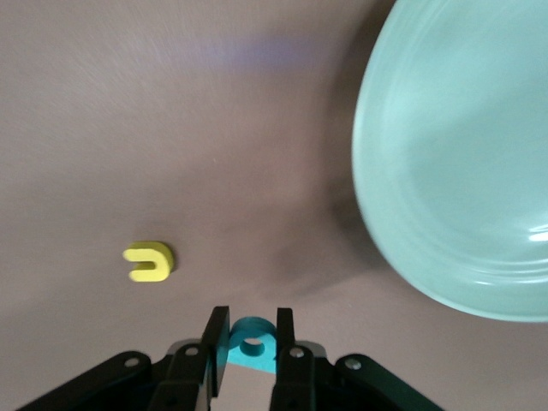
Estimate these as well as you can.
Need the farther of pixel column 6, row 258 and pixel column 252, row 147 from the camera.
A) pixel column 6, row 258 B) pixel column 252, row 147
A
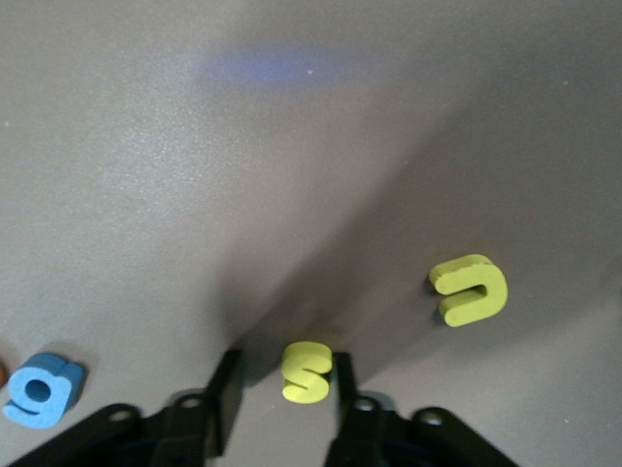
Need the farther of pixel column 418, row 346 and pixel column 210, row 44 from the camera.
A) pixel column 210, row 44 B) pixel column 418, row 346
B
